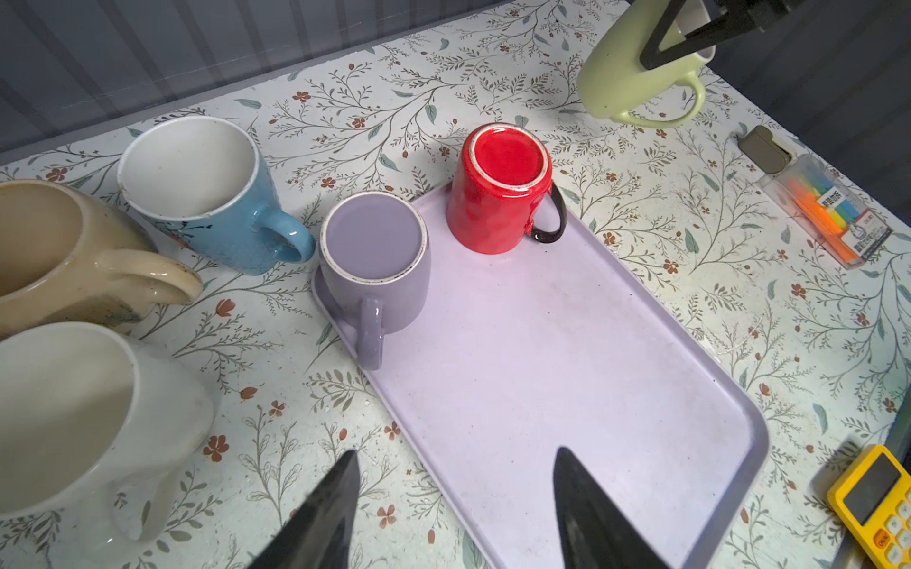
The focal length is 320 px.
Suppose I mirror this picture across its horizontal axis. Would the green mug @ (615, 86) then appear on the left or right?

right

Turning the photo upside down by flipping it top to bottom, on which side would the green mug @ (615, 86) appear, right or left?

right

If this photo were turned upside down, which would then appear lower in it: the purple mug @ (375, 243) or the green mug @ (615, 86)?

the green mug

